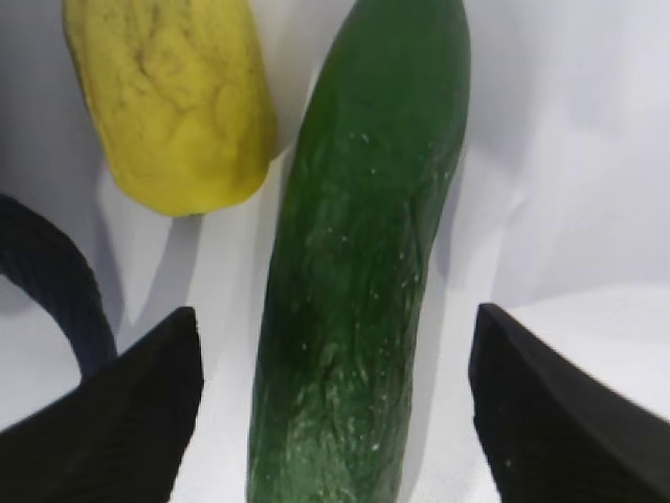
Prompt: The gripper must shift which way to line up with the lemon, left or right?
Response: Pretty sure it's left.

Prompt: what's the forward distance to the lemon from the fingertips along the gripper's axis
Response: I'd say 1.5 centimetres.

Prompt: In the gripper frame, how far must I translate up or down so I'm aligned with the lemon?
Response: It's 5.3 centimetres up.

